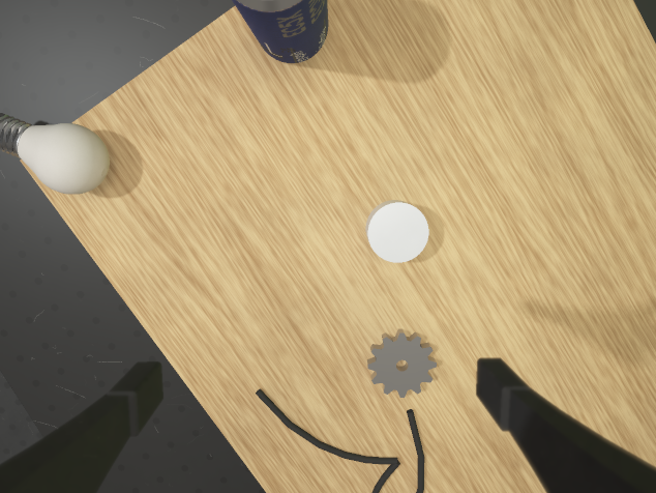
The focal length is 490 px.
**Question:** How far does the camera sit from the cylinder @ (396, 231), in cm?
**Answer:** Around 35.7 cm.

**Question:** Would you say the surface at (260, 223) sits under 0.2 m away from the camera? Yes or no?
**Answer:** no

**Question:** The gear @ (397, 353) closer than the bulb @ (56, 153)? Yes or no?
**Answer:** no

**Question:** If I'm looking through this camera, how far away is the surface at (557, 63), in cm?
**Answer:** The camera is 35.9 cm from the surface at (557, 63).

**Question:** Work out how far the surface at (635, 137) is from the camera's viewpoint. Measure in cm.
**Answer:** I'd estimate 36.7 cm.

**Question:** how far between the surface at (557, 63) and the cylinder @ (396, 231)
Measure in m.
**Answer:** approx 0.171 m

